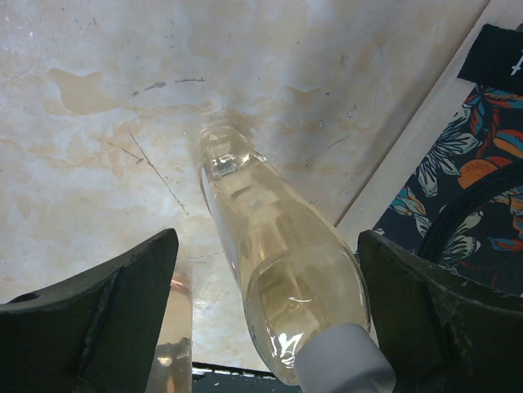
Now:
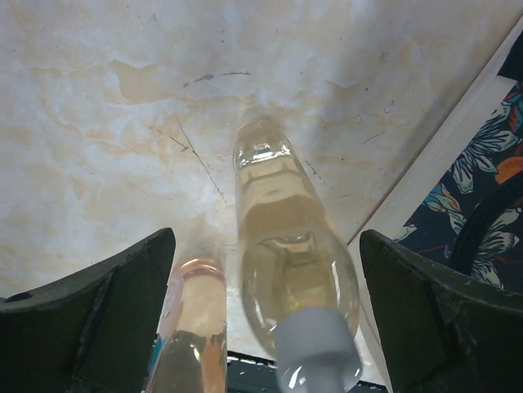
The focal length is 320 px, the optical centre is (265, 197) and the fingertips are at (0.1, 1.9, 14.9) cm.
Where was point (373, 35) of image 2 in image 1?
[331, 38]
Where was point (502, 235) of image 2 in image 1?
[465, 239]
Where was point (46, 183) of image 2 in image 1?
out of view
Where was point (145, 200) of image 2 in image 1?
[100, 215]
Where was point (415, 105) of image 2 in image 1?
[378, 108]
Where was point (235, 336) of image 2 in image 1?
[207, 348]
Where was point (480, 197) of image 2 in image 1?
[444, 201]
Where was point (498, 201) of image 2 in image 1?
[462, 205]
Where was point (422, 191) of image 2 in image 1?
[388, 194]
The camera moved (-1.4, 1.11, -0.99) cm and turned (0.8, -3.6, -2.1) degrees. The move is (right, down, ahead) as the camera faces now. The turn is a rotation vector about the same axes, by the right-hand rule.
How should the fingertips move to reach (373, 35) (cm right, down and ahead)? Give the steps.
In image 1: (331, 38)
Lens distortion: small, but there's too little parallax to triangulate reliably
Estimated depth: about 22.4 cm
Right of the camera: about 7.7 cm
Down from the camera: about -11.4 cm
Offset = (right, down, depth) - fingertips = (7.7, -11.4, 22.4) - (0.1, 1.9, 14.9) = (7.6, -13.3, 7.5) cm
Would the fingertips close on that exact spot? no
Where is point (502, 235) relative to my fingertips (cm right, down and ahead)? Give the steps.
In image 1: (465, 239)
Lens distortion: small
With the camera's turn undone = (465, 239) rotated by (-0.8, 3.6, 2.1) degrees = (493, 253)
Parallax in y = 253 - 235 = 18 px
Pixels from centre = 253 - 197 = 56 px
Depth = (focal length * move down - pixels from centre * move ahead) / parallax = (320 * 1.11 - 56 * (-0.99)) / 18 = (355.2 - (-55.44)) / 18 = 410.64 / 18 = 22.8 cm
Right of the camera: about 17.1 cm
Down from the camera: about 2.8 cm
Offset = (right, down, depth) - fingertips = (17.1, 2.8, 22.8) - (0.1, 1.9, 14.9) = (17.0, 0.9, 7.9) cm
Would the fingertips close on that exact spot? no
